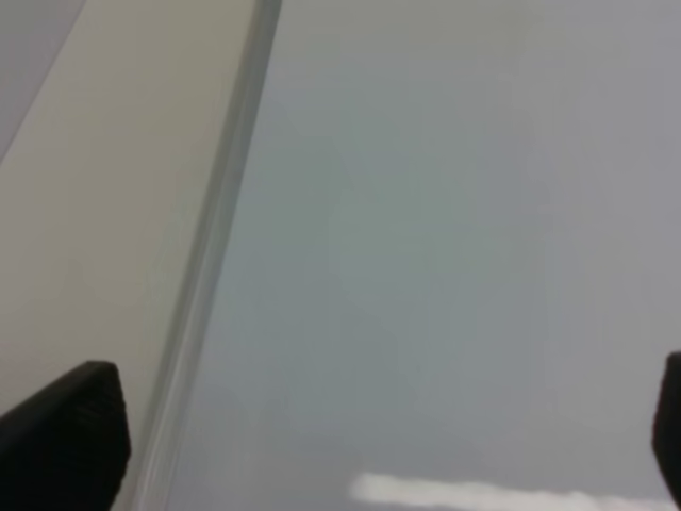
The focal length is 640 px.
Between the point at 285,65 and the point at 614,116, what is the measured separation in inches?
9.86

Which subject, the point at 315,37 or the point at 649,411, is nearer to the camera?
the point at 649,411

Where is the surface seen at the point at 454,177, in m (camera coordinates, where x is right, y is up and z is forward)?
(0.076, 0.058, 0.454)

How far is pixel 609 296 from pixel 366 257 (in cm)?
15.4

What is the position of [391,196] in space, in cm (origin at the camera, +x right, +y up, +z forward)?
(3.1, 4.4, 45.0)

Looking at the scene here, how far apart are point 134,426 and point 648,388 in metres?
0.303

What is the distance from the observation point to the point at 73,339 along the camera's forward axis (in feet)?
1.377

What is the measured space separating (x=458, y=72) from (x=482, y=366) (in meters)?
0.234

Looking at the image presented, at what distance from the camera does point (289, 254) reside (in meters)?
0.434

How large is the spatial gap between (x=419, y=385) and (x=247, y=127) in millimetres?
237

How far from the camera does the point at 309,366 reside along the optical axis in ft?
1.301

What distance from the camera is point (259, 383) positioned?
39.4cm

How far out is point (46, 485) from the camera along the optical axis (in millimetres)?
97

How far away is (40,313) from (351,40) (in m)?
0.309

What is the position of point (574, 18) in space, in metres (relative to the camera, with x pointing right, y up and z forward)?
(0.180, 0.190, 0.515)

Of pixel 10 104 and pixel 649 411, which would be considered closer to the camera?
pixel 649 411

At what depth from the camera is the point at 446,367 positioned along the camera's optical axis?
39.0cm

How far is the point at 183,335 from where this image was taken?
16.31 inches

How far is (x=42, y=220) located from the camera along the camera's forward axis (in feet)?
1.523

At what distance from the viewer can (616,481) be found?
1.160ft
